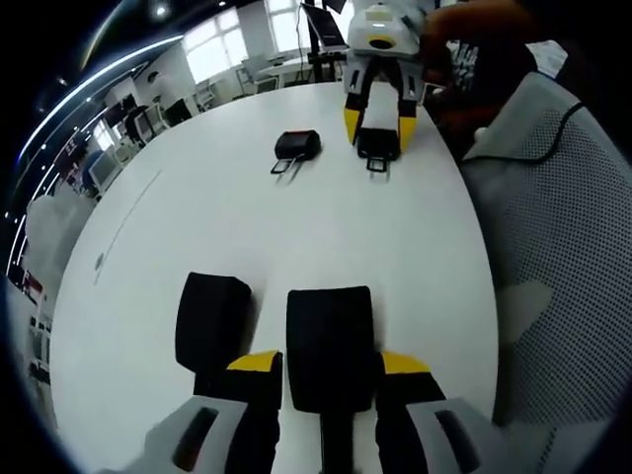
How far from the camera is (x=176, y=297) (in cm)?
16.2

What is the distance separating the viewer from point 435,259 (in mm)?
151

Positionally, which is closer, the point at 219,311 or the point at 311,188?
the point at 219,311

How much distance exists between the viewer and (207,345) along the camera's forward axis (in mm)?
111

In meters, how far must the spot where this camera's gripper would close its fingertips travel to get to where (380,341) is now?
0.034

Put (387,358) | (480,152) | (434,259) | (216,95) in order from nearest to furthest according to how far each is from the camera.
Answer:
(387,358) → (434,259) → (480,152) → (216,95)

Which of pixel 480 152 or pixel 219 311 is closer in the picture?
pixel 219 311

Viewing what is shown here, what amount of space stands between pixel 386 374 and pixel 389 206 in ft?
0.481

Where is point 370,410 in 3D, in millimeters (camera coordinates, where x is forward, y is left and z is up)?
(102, -28, -100)

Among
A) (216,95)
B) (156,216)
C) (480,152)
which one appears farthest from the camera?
(216,95)

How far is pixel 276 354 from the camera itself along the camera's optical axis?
0.331 feet

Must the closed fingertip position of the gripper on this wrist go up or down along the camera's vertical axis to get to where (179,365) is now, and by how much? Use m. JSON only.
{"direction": "down", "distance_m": 0.039}

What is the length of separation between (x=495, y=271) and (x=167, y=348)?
308mm

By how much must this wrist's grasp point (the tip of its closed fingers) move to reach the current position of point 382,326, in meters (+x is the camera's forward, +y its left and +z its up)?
(0.016, -0.035, 0.008)

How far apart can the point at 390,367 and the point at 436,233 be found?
0.408ft

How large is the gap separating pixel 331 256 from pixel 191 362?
0.442ft

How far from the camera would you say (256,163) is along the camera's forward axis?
0.257 m

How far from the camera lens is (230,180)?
24.5 centimetres

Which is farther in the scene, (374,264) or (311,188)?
(311,188)

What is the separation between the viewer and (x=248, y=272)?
0.167 m

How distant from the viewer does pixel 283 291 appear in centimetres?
15.4

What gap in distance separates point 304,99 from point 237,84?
4244 millimetres

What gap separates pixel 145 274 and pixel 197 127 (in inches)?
20.59

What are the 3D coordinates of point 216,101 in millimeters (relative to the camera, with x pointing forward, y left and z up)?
(3077, 2262, 3109)

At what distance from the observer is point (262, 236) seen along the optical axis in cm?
18.5

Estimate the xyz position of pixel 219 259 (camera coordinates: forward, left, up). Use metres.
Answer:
(0.178, 0.099, -0.008)

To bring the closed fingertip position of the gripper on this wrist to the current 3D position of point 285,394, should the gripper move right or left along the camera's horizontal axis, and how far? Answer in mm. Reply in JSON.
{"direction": "left", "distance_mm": 30}
